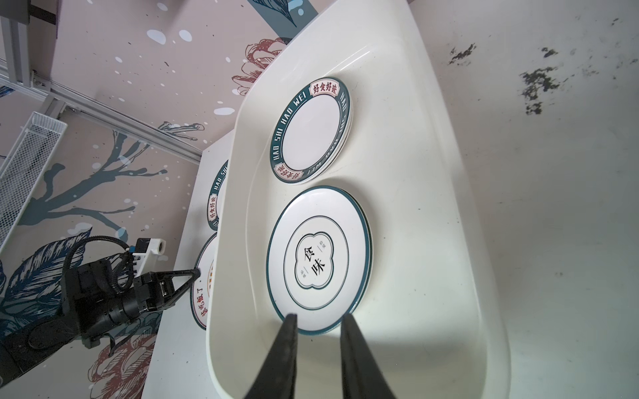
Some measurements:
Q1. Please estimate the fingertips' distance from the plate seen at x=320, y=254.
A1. 8.3 in

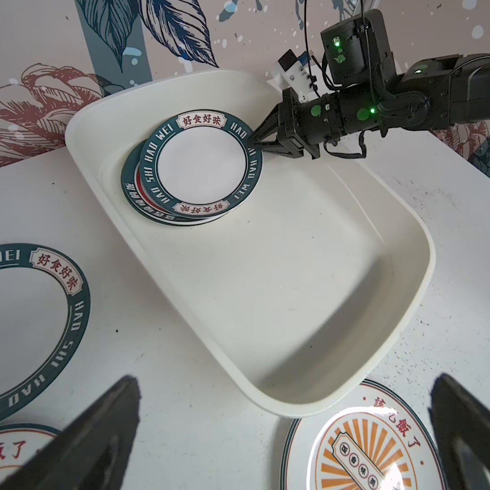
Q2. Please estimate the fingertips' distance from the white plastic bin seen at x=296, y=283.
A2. 13.0 in

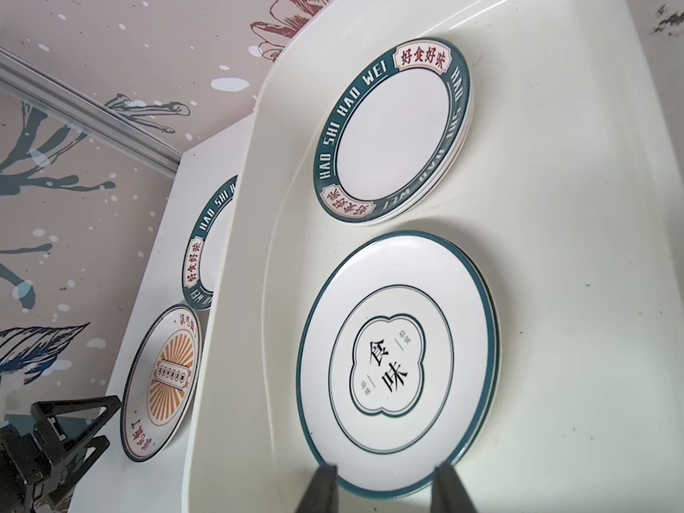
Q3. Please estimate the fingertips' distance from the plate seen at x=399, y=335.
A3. 8.5 in

